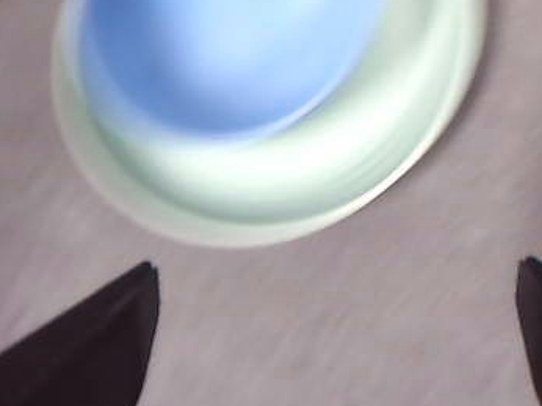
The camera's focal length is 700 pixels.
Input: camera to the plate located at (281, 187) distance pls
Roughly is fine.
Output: 13 inches from the camera.
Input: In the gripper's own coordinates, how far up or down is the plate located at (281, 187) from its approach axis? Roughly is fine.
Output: Move 3 inches down.
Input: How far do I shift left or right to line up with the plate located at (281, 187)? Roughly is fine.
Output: I'd say 1 inch left.
